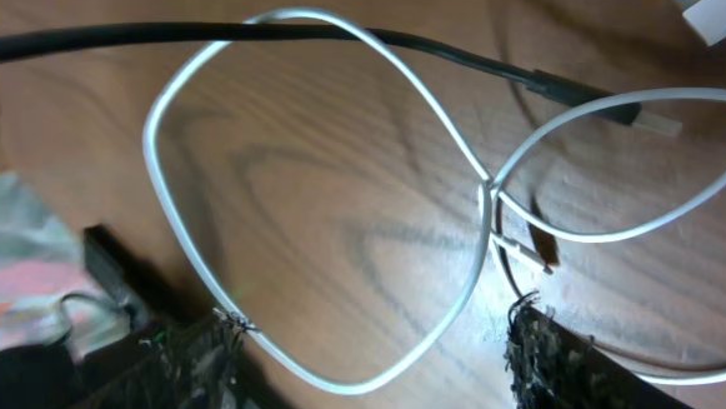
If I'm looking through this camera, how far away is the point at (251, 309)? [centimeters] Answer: 32.5 centimeters.
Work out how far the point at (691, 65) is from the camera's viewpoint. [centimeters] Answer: 14.0 centimeters.
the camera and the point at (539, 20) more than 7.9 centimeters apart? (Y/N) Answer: Y.
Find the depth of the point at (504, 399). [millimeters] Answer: 207 millimeters.
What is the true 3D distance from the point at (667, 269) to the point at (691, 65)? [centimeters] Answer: 7.5 centimeters.
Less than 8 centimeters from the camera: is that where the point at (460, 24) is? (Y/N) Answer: N.
